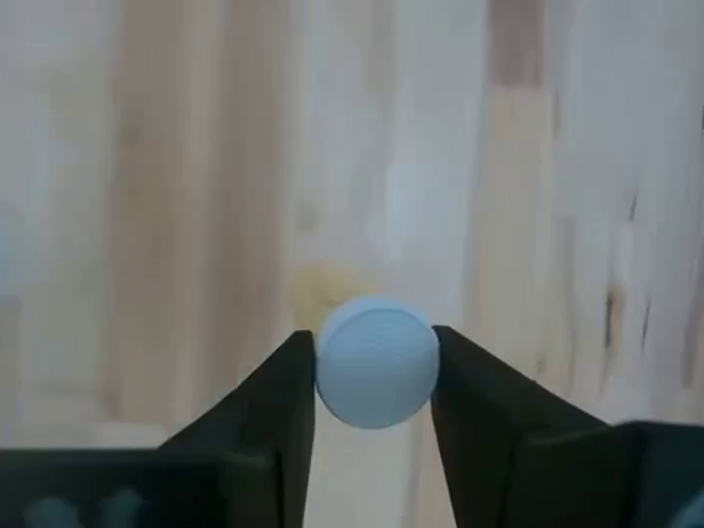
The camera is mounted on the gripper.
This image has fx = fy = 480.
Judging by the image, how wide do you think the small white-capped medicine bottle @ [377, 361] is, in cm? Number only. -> 2.3
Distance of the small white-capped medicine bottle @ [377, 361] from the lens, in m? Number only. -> 0.092
